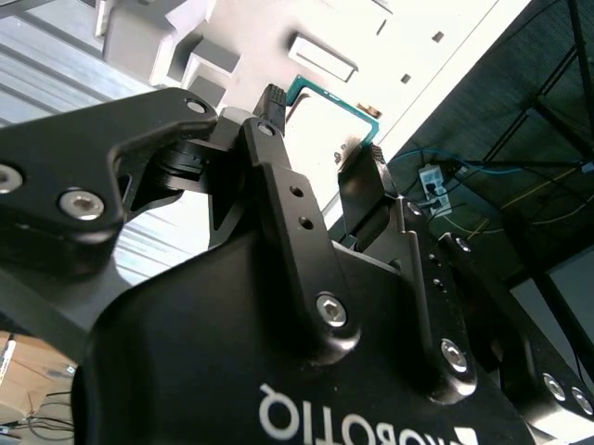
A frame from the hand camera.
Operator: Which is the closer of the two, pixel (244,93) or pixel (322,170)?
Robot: Pixel (322,170)
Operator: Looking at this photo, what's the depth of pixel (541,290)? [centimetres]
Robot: 113.5cm
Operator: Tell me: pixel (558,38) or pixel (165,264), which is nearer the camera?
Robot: Pixel (165,264)
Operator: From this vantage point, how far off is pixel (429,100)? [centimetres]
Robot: 32.9cm
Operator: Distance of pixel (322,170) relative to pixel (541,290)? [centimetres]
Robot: 125.7cm
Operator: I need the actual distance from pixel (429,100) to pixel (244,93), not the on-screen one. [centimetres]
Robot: 16.5cm
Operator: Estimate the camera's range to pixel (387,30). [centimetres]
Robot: 28.7cm
